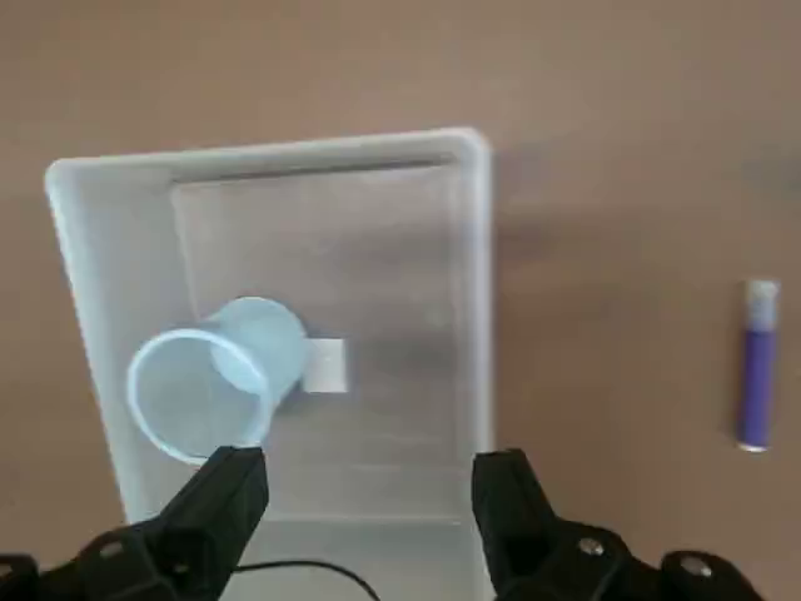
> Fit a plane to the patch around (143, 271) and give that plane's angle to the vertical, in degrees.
5
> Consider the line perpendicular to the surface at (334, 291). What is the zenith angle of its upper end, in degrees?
0
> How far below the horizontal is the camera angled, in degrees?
75
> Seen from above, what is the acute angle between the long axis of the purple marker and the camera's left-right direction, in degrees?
84
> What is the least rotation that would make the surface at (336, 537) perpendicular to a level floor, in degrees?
14
